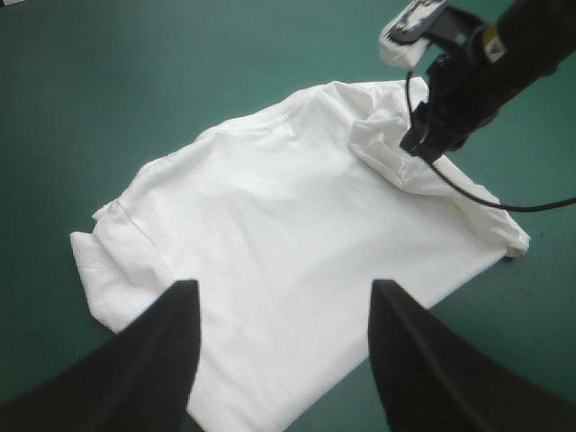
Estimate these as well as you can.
**Question:** Is the T-shirt seen at (x=297, y=202) still farther away than 200 mm along the line the tool tip is pointing? Reply YES or NO.
**Answer:** YES

**Question:** Identify whether the T-shirt seen at (x=297, y=202) is left or right of the gripper in the image.
**Answer:** right

